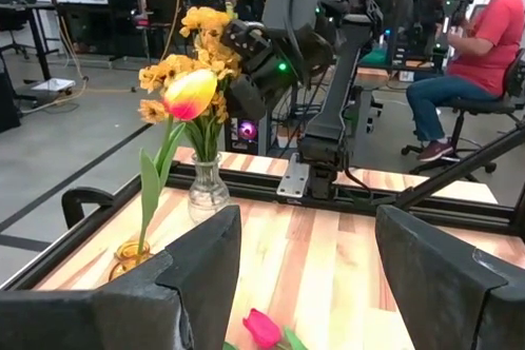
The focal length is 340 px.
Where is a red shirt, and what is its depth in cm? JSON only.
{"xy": [498, 23], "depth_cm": 192.4}
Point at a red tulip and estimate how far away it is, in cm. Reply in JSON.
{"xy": [266, 332], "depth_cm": 39.2}
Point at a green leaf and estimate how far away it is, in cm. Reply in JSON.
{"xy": [151, 188], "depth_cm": 30.8}
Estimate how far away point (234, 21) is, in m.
0.432
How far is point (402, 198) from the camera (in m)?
0.635
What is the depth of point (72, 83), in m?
4.053
